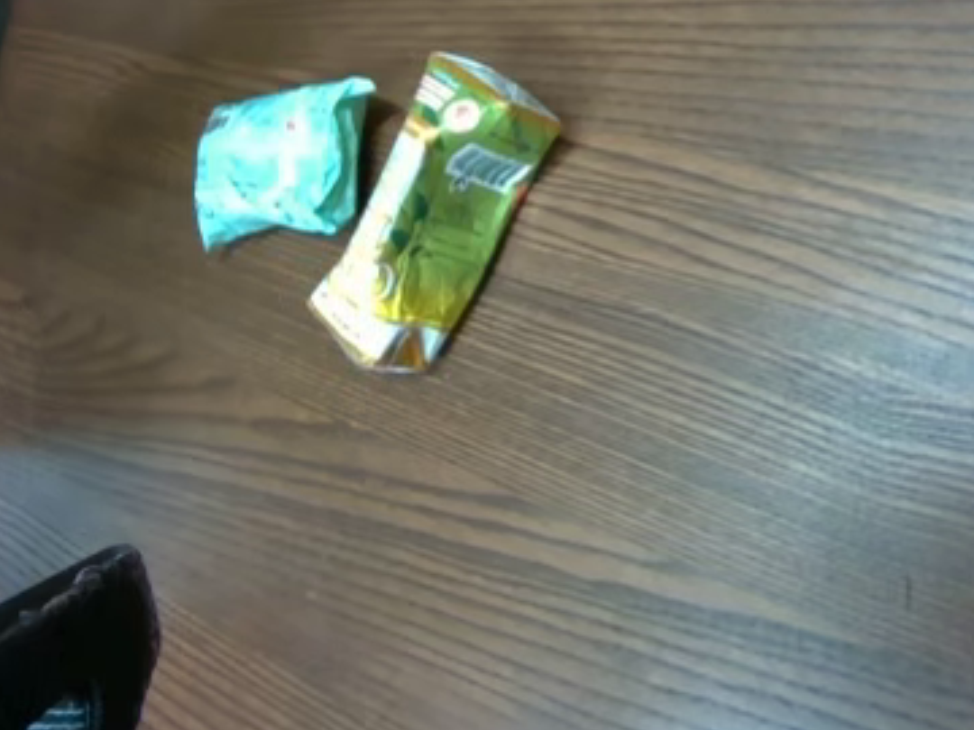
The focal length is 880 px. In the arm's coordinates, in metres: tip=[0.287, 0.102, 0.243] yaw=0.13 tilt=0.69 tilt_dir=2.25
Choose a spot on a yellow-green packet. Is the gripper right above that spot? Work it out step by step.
Yellow-green packet: at (393, 296)
Going straight down, the gripper lands at: (849, 463)
Offset right in the image ≈ -0.175 m
Offset up in the image ≈ 0.066 m
Image right, in the arm's axes = (cos(yaw), sin(yaw)) = (cos(0.13), sin(0.13)) = (0.992, 0.130)
Image up, in the arm's axes = (-sin(yaw), cos(yaw)) = (-0.130, 0.992)
Move = offset right × image right + offset up × image up = -0.175 × (0.992, 0.130) + 0.066 × (-0.130, 0.992) = (-0.182, 0.043) m
Target = tip + move = (0.287, 0.102) + (-0.182, 0.043) = (0.105, 0.145) m
Length of the move = √((-0.182)² + 0.043²) = 0.187 m
Lined up (within 0.02 m)? 0.187 ≥ 0.02, so no
